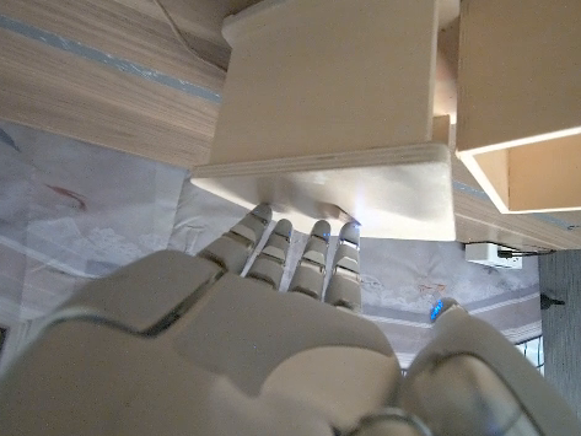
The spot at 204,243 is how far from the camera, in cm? 50.6cm.
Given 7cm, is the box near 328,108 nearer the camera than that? Nope
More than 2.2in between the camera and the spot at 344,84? Yep
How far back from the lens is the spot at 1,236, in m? Approximately 0.426m.
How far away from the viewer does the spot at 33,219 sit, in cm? Estimated at 44.1cm.
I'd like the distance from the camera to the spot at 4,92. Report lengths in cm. The depth is 36.8cm.
